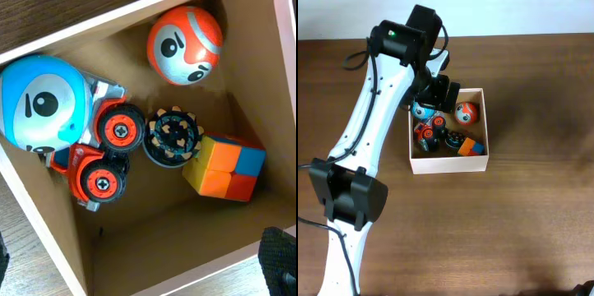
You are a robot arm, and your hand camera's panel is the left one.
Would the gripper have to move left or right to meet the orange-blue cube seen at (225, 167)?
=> right
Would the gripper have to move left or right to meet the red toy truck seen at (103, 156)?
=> left
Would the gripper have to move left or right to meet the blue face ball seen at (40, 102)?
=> left
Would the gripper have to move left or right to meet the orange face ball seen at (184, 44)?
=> right
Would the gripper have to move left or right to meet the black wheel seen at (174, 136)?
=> right
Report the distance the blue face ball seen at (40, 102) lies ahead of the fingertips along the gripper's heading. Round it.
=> 7 centimetres
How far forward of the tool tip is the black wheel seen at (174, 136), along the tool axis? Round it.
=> 14 centimetres
